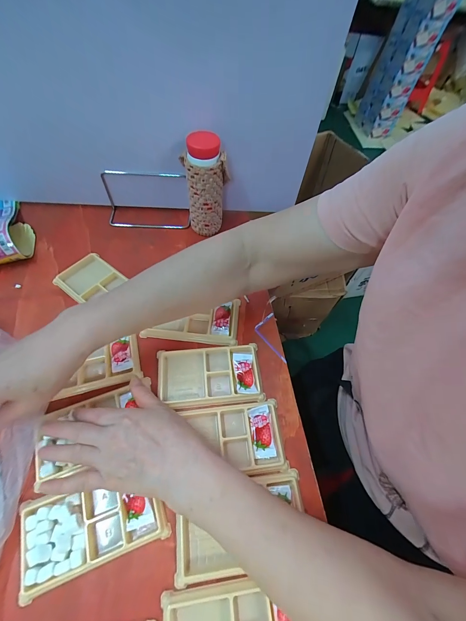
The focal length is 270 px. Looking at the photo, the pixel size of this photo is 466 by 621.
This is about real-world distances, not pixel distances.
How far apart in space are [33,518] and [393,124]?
300.3 centimetres

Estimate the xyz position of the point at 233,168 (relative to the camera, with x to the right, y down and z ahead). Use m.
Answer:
(0.000, -0.316, 0.597)

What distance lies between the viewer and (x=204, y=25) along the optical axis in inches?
8.24

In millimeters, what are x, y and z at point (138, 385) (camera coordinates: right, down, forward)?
(-114, 91, 324)

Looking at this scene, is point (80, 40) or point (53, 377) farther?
point (80, 40)

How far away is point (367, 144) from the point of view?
7.207 ft

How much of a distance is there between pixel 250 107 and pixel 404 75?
2407 mm

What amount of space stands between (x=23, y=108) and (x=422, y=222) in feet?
1.985

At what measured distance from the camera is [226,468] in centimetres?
25.0

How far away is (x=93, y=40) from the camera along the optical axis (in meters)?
0.318

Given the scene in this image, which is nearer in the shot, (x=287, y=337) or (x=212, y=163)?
(x=212, y=163)

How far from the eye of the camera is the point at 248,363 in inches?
14.37

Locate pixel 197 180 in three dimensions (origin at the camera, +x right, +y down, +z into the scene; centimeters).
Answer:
(-5.4, -19.7, 40.5)

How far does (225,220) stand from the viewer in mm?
520

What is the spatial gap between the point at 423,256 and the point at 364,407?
0.177 m

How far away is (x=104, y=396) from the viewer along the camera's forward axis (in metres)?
0.338

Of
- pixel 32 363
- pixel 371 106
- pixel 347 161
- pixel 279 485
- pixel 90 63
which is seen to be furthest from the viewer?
pixel 371 106

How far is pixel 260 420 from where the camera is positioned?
0.327m

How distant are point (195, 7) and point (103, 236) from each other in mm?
352

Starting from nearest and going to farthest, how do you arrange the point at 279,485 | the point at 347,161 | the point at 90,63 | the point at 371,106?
the point at 279,485 → the point at 90,63 → the point at 347,161 → the point at 371,106

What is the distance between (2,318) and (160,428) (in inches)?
12.11

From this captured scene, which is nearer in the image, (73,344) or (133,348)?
(73,344)

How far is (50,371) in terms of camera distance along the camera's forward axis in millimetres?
248
